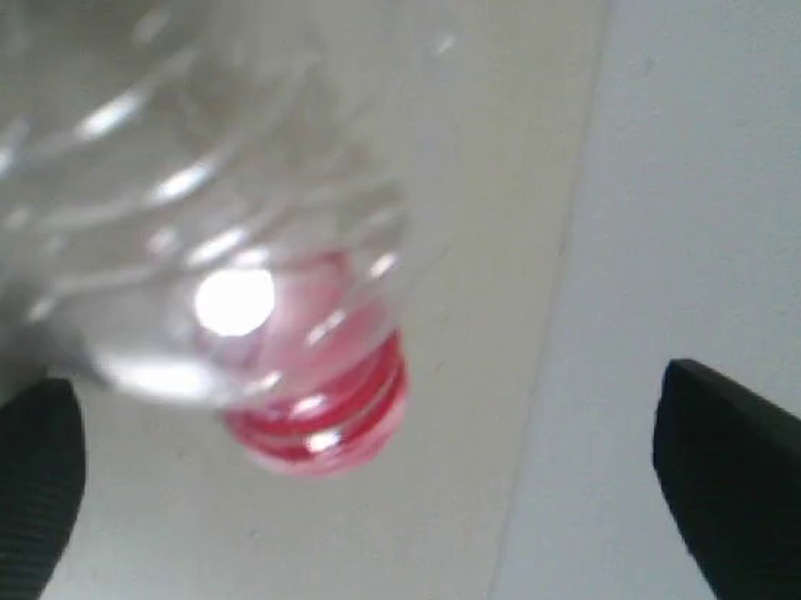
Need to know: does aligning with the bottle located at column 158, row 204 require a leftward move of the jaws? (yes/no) yes
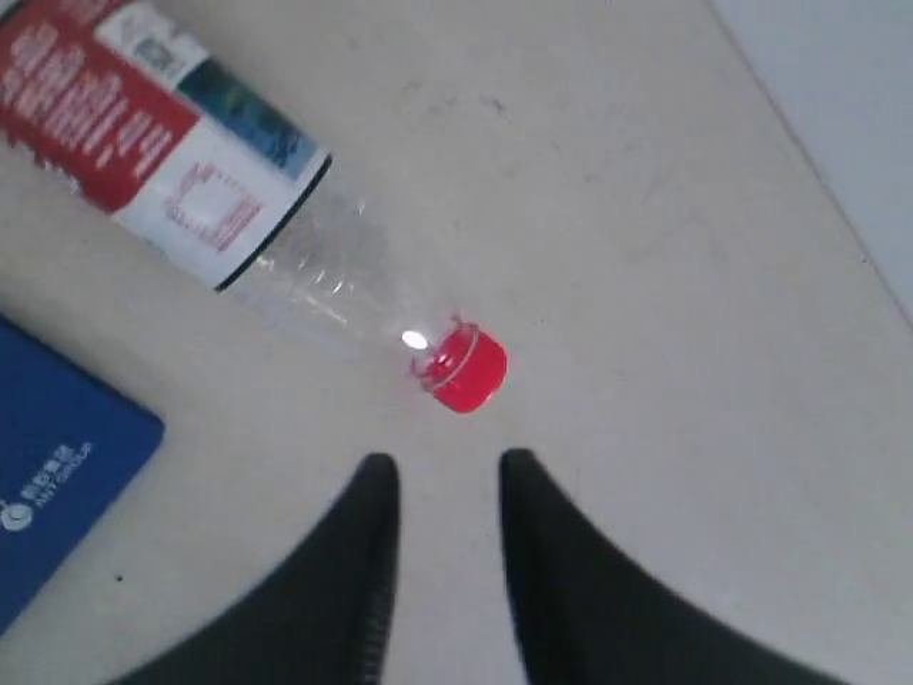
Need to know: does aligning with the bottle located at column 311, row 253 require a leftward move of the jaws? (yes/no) yes
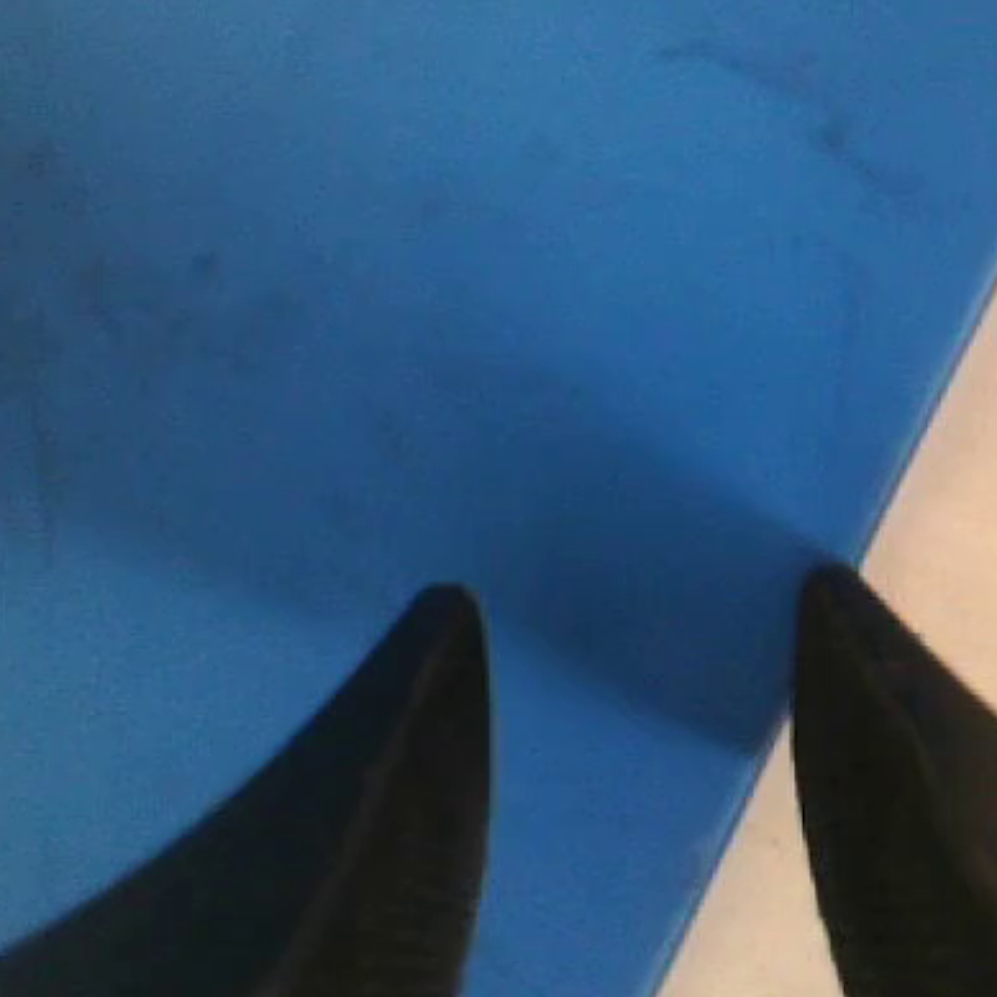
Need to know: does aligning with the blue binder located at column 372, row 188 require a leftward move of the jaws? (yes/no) yes
